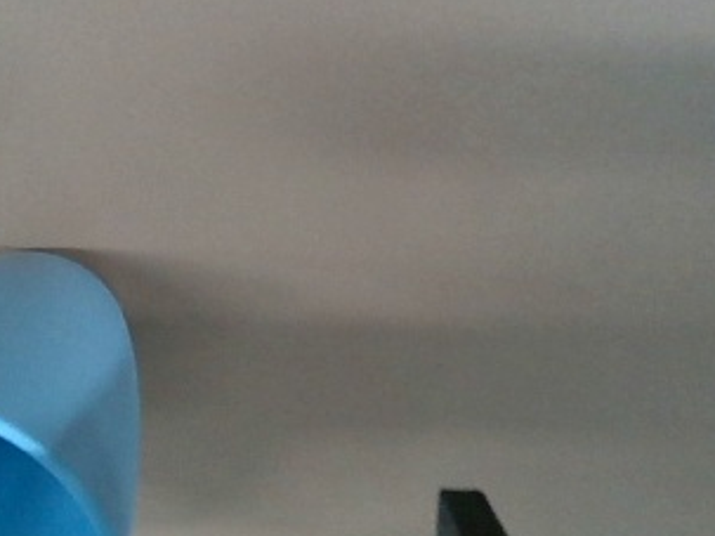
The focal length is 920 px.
What's the length of the vector from the surface at (234,345) to the surface at (272,157) in cm? Reply in plain English.
approx 5.7 cm
How far is the surface at (272,157) from where the picture was taken in cm? Reply in plain English.
Looks like 24.6 cm.
Estimate how far from the lens the surface at (41,506) is. Report lengths in cm. Reply in plain English.
Depth: 23.2 cm.
How far from the surface at (168,36) is the surface at (41,506) in cm? Reply in plain English.
Best guess: 12.6 cm.
the depth at the surface at (168,36) in cm? Reply in plain English.
It's roughly 23.0 cm from the lens.
distance the surface at (263,95) and the surface at (522,291)
Report lengths in cm. Reply in plain English.
Roughly 9.3 cm.
